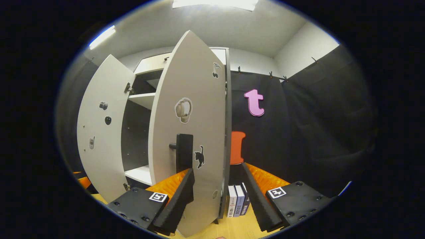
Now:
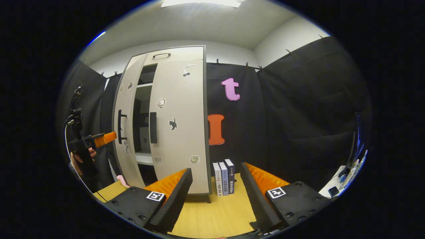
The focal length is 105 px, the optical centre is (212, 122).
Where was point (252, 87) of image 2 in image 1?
[277, 100]
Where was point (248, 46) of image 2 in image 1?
[269, 53]
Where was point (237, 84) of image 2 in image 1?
[261, 97]
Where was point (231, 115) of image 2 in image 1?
[253, 132]
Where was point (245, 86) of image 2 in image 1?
[269, 99]
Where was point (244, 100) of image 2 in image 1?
[269, 115]
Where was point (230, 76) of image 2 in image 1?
[254, 87]
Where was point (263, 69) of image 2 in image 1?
[288, 79]
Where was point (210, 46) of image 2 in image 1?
[230, 54]
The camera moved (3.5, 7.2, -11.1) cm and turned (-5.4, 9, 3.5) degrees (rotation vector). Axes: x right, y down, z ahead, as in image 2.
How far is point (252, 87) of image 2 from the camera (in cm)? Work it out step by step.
Match in image 1: (277, 100)
Lens distortion: too large to triangulate
Depth ≈ 103.9 cm
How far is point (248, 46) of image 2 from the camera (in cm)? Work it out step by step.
Match in image 1: (269, 53)
Lens distortion: too large to triangulate
Depth ≈ 167.2 cm
